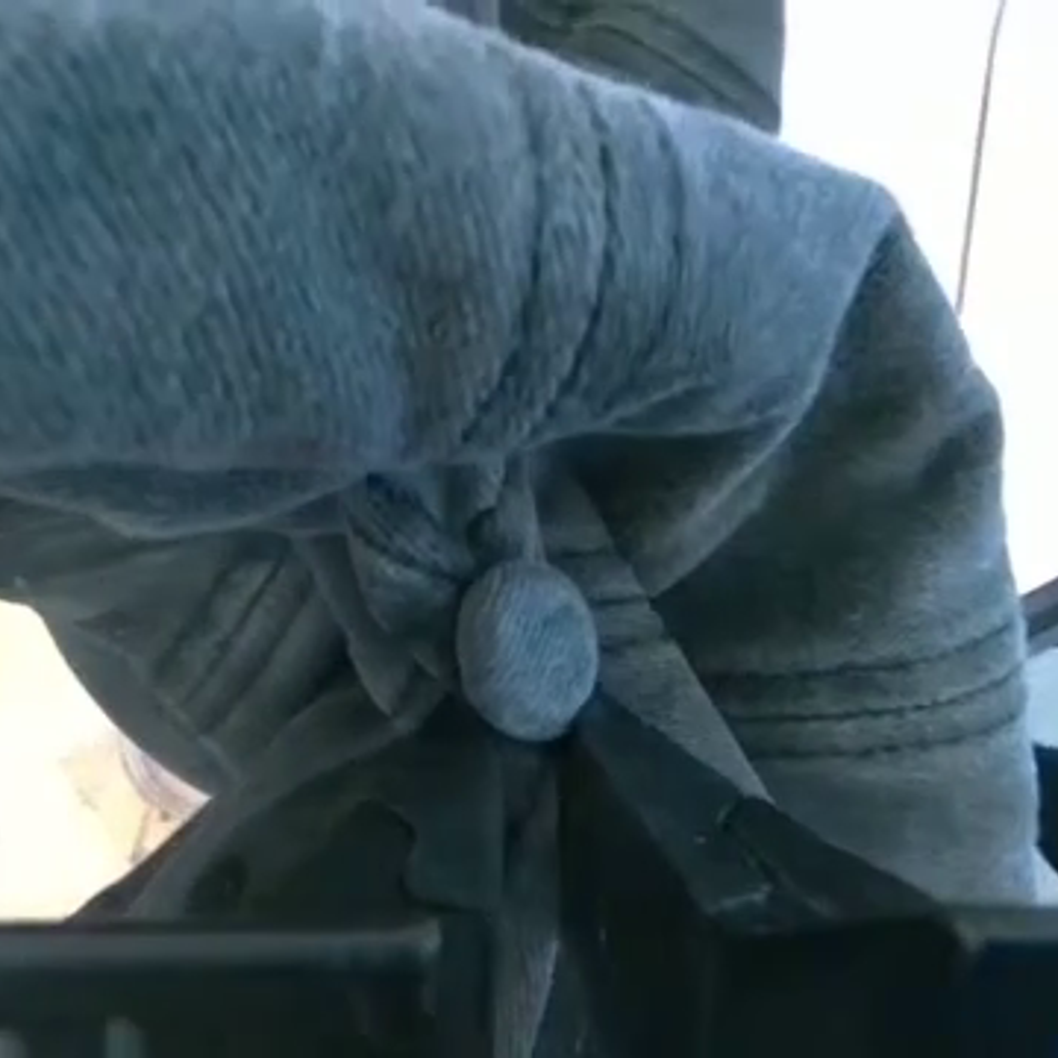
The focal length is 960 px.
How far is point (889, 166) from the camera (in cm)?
23.6
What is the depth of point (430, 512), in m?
0.094
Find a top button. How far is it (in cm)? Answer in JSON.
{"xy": [524, 639], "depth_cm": 9.2}
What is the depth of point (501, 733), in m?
0.091
